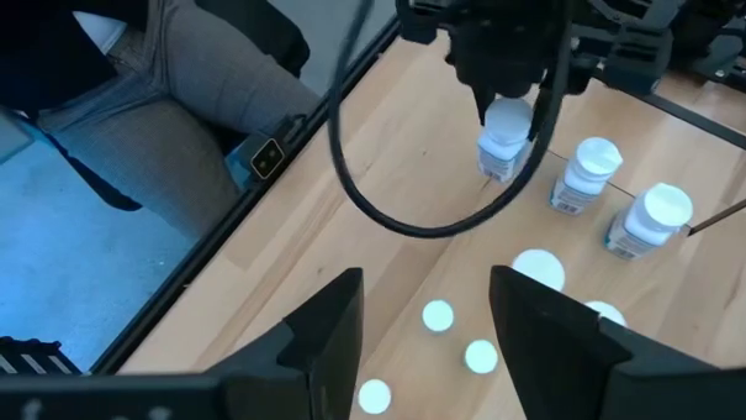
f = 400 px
Does the white bottle at (593, 166) sit on the left-hand side of the gripper in this picture? True or false? False
What lateral correction lines the TCP up with the white cap at (535, 263)? Answer in millimeters. Digits only. Positive means right. +113
How far must the jaws travel forward to reach the level of the white cap at (535, 263)? Answer in millimeters. Digits only. 216
